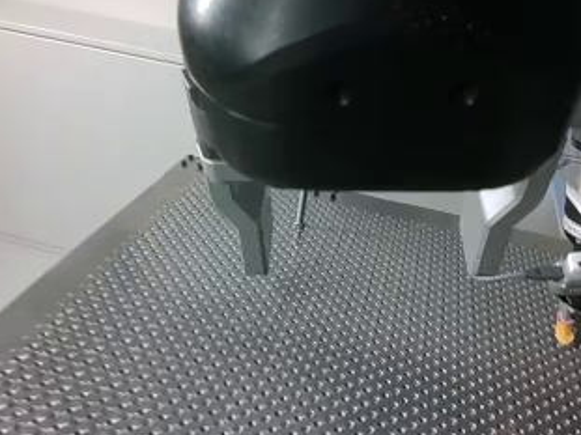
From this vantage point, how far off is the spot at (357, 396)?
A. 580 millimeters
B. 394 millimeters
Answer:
A. 580 millimeters
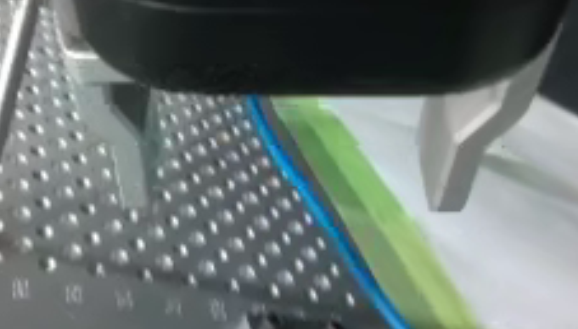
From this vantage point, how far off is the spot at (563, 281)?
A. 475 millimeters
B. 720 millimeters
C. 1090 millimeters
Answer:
A. 475 millimeters
